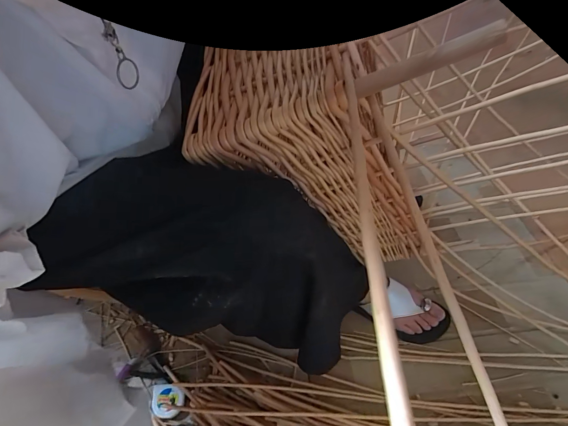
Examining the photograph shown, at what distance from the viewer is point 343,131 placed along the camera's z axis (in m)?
0.28

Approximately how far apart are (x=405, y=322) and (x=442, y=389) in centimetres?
12.6

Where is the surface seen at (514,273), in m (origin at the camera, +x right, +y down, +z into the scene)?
(0.576, 0.150, 0.776)

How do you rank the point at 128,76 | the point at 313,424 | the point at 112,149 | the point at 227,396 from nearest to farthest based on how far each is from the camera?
the point at 128,76, the point at 112,149, the point at 313,424, the point at 227,396

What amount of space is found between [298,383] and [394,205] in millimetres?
378

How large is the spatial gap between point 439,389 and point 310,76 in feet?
1.94

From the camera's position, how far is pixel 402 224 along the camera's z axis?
1.508 feet

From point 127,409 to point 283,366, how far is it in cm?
31.8

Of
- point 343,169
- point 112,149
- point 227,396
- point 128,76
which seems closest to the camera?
point 128,76

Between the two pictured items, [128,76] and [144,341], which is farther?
[144,341]

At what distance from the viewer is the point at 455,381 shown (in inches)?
22.64

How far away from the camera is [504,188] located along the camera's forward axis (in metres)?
0.45

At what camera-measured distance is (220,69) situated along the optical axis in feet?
1.18

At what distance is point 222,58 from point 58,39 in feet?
0.69

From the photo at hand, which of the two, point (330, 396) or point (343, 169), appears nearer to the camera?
point (343, 169)

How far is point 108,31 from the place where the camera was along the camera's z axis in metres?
0.20

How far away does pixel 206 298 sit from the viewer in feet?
1.06

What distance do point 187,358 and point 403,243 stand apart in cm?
45.9

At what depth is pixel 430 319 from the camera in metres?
0.60

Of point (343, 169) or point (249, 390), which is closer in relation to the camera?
point (343, 169)

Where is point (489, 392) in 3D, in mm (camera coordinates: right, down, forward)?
(112, 98, 169)

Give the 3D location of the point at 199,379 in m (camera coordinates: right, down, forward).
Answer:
(-0.155, 0.306, 0.573)

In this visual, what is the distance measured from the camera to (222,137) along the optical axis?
0.29 meters
